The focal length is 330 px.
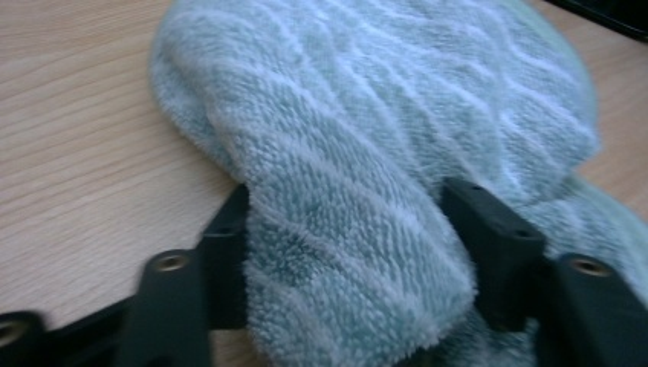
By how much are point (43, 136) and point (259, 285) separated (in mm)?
104

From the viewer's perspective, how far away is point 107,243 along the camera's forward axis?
0.102 meters

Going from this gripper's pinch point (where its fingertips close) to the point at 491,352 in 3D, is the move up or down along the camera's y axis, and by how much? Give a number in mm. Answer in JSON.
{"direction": "down", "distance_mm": 33}

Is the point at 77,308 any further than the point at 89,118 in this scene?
No

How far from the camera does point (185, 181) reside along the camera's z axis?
11.7cm

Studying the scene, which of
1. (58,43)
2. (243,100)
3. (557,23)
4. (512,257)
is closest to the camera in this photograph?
(512,257)

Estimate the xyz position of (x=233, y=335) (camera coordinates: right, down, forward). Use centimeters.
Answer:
(-2.3, 3.8, 8.2)

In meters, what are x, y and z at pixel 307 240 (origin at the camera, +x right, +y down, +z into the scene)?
(-0.004, 0.013, 0.077)

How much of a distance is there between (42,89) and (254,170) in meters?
0.110

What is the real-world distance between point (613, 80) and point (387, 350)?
21.0 centimetres

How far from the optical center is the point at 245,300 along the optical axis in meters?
0.076

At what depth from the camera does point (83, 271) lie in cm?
9.7

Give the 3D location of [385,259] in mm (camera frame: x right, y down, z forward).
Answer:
(13, 16, 71)

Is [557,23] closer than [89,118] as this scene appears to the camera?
No

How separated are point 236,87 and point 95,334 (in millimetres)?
64

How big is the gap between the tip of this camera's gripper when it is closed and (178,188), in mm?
61

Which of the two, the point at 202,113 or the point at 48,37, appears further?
the point at 48,37

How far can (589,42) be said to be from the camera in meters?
0.201

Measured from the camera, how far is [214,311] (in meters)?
0.072

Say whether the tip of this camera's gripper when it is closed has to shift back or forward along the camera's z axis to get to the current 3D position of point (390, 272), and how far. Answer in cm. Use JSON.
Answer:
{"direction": "back", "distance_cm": 4.4}

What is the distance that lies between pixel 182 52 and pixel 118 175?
48 millimetres

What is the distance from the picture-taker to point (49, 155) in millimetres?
115

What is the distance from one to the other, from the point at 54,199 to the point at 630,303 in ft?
0.486

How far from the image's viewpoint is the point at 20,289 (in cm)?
9.2

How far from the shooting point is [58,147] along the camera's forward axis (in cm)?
11.7

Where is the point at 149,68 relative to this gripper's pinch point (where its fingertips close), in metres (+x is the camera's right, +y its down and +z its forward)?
(-0.084, -0.057, 0.026)

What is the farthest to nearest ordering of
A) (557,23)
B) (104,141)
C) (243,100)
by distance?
(557,23)
(104,141)
(243,100)
